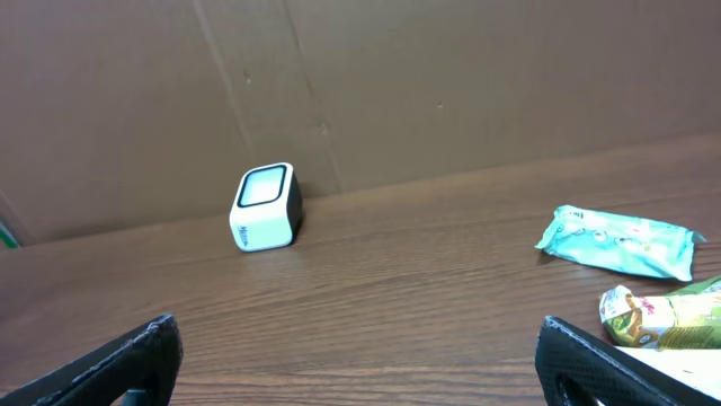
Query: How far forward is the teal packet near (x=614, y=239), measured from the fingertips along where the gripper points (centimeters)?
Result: 21.6 centimeters
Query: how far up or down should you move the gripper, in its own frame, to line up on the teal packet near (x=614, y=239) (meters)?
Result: Down: 0.097 meters
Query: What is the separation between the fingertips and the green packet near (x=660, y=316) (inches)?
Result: 9.8 inches
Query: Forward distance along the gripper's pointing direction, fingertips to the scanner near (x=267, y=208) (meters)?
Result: 0.393 meters
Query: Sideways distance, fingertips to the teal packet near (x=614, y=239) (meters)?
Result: Right: 0.233 meters
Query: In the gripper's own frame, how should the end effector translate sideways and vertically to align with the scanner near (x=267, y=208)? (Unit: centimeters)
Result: Left: 12.9 centimeters, down: 15.1 centimeters
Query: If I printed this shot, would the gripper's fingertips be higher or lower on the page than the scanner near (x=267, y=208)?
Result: Lower
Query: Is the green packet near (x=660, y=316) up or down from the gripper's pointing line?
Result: Down
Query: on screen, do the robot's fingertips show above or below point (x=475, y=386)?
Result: Above
